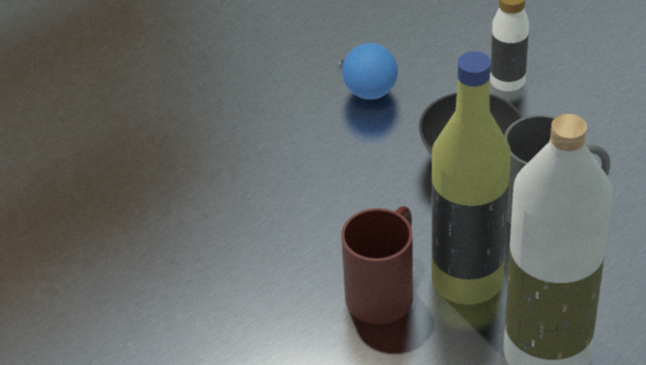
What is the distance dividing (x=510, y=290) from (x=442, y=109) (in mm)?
346

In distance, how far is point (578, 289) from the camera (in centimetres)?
133.0

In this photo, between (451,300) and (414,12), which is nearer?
(451,300)

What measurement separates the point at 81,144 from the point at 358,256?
1.443 ft

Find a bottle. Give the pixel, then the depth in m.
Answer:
(557, 251), 1.289 m

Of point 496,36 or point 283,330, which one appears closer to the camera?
point 283,330

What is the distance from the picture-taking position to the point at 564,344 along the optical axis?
4.541 ft

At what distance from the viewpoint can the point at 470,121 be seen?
1.350 meters

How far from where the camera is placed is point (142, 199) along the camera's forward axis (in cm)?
163.8

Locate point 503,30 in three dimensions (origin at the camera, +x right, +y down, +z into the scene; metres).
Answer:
(0.209, -0.177, 1.672)

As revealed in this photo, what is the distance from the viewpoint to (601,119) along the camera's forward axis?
1693mm

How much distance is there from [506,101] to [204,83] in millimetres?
376

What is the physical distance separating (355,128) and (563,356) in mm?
429

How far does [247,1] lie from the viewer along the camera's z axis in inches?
74.04

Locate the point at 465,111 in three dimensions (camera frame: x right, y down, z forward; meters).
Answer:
(0.132, -0.066, 1.345)

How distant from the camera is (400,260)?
1.434m

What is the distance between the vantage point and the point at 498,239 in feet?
4.764

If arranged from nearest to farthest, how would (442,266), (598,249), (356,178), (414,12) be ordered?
1. (598,249)
2. (442,266)
3. (356,178)
4. (414,12)
